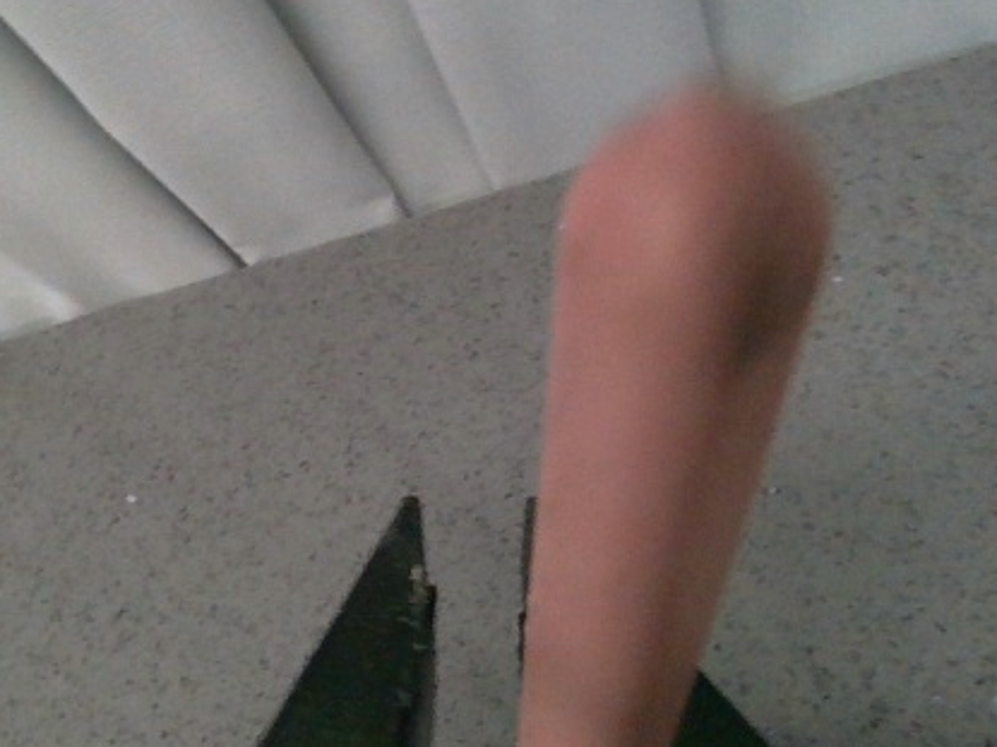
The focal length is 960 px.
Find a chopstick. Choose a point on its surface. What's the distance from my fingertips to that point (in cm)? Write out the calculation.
Where the fingertips would meet: at (446, 522), depth ≈ 10.0 cm
Chopstick: at (659, 467), depth ≈ 4.5 cm
Ahead = object depth − fingertip depth = 4.5 − 10.0 = -5.5 cm
Right of the fingertips ≈ 0.6 cm
Down from the fingertips ≈ -1.5 cm
Straight-line distance = √(ahead² + right² + down²) = √((-5.5)² + 0.6² + (-1.5)²) = 5.7 cm
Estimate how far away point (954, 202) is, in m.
0.325
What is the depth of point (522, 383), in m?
0.358
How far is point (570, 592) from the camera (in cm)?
5.2
